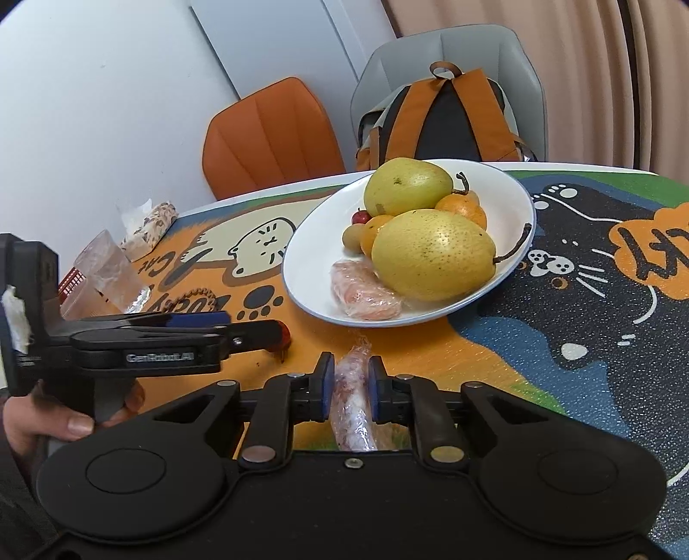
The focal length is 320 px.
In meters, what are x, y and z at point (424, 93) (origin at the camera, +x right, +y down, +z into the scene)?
(0.150, -0.400, 0.579)

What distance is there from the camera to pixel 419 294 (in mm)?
200

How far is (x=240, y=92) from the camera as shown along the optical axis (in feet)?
3.356

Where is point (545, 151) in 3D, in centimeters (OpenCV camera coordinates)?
(37.5, -25.9, 50.7)

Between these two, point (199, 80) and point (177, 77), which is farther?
point (199, 80)

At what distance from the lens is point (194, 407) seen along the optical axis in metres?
0.078

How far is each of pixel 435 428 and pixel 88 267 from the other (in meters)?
0.482

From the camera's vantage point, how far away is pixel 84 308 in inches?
12.39

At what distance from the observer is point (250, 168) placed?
1.040 meters

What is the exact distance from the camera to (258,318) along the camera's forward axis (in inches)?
11.52

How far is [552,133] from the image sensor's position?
42.81 inches

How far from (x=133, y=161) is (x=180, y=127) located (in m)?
0.219

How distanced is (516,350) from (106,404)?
0.260 m

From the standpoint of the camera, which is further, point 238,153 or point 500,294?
point 238,153

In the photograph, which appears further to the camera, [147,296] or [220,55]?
[220,55]

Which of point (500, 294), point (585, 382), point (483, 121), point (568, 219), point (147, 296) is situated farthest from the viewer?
point (483, 121)

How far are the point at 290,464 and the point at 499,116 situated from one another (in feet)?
2.010

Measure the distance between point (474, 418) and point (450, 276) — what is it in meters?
0.117

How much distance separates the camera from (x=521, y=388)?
160mm

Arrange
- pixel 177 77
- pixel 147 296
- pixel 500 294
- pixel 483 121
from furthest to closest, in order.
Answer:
pixel 177 77 > pixel 483 121 > pixel 147 296 > pixel 500 294

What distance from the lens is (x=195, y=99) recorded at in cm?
91.6

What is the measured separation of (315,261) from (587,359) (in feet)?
0.737

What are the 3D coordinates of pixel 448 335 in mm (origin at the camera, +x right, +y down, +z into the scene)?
(64, 34, 206)
